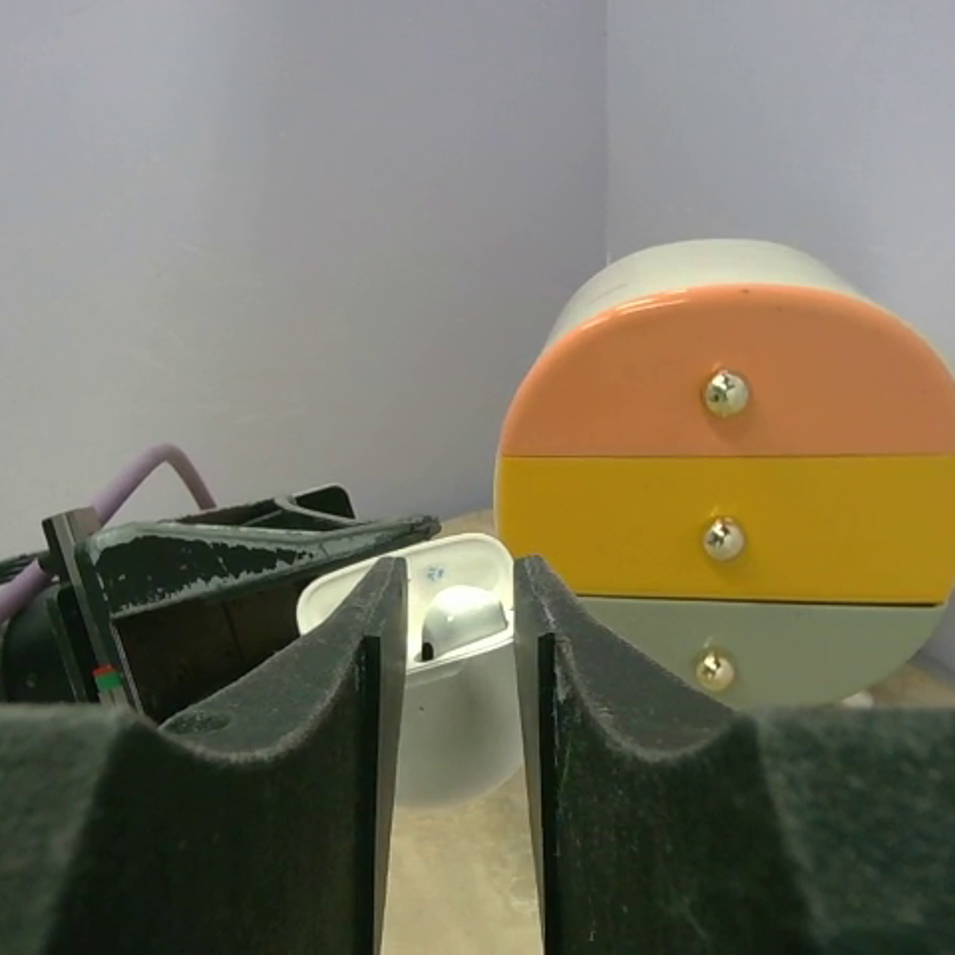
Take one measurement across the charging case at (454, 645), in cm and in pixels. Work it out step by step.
Real size ≈ 5.1 cm
Edges: (450, 538), (460, 803)
Size in pixels = √((460 − 450)² + (803 − 538)²) = 265 px
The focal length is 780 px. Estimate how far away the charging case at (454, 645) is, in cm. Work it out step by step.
Depth = focal length × real size / size in pixels = 780 × 5.1 / 265 = 15.0 cm
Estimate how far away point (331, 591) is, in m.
0.165
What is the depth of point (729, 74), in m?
0.551
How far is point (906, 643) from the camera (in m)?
0.389
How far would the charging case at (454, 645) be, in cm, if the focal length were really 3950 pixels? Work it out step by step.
Depth = focal length × real size / size in pixels = 3950 × 5.1 / 265 = 76.0 cm
